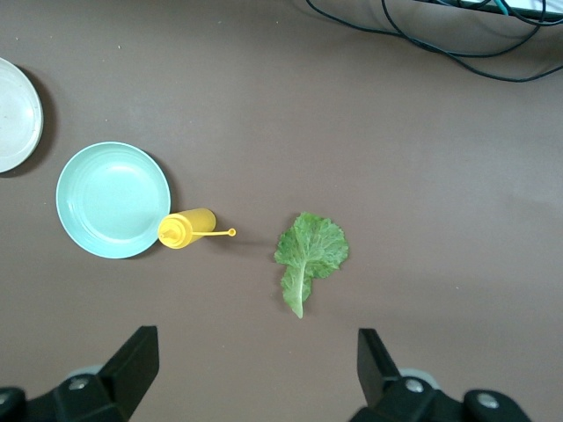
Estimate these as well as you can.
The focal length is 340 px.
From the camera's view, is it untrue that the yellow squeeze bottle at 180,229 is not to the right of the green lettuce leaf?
no

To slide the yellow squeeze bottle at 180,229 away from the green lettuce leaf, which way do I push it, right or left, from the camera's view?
left

